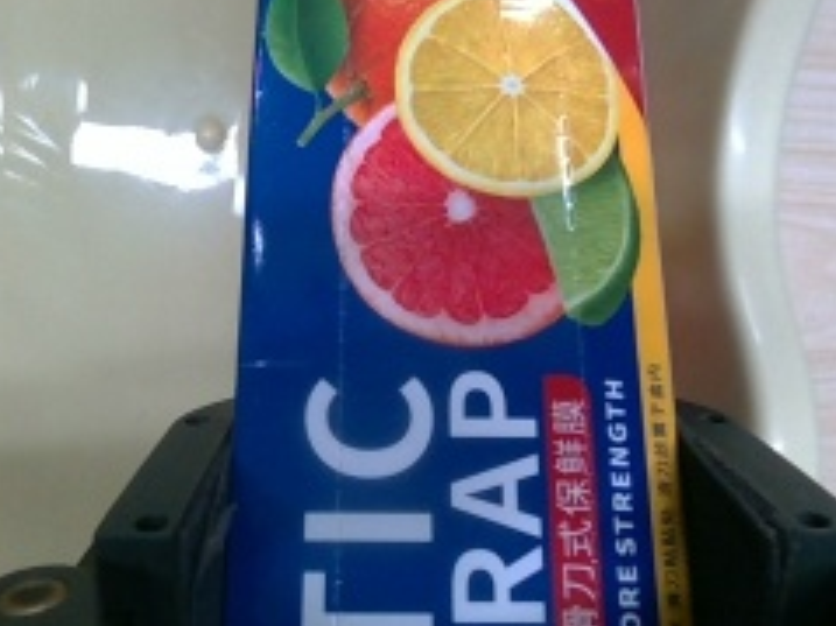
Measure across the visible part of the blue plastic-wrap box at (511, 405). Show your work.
True size ≈ 5.0 cm
Edges: (236, 405), (673, 405)
Size in the image = 673 - 236 = 437 px
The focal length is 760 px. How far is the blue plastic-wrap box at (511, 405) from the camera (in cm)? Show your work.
Distance from the camera = focal length * true size / size in the image = 760 * 5.0 / 437 = 8.7 cm
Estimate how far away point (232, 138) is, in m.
0.222
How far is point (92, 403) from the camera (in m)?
0.228
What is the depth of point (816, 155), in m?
0.260
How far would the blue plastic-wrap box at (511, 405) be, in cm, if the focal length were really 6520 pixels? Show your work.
Distance from the camera = focal length * true size / size in the image = 6520 * 5.0 / 437 = 74.6 cm
